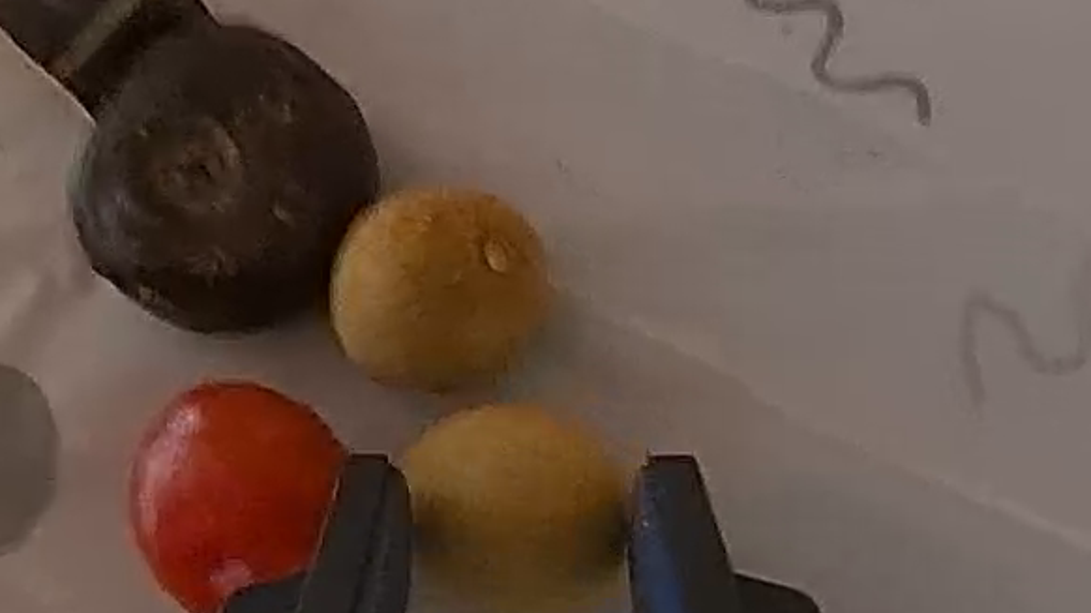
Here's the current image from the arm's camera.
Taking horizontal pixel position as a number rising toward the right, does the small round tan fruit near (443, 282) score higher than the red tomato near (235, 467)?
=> Yes
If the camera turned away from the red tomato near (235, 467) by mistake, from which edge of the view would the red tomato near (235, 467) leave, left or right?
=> Left
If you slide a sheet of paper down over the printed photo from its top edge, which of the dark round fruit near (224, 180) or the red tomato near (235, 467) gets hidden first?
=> The dark round fruit
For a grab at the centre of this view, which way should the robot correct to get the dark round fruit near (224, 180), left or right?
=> Left
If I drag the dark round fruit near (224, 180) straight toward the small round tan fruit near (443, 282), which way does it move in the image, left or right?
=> Right
